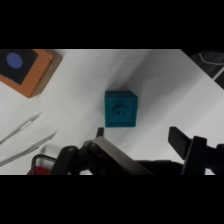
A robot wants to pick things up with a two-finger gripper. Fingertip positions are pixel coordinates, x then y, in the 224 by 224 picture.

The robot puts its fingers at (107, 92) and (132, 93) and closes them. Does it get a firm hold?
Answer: No

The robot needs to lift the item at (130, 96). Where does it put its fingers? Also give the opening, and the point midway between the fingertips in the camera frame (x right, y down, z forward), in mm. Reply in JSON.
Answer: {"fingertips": [[99, 107], [138, 107]], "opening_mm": 77, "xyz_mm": [13, -11, 235]}

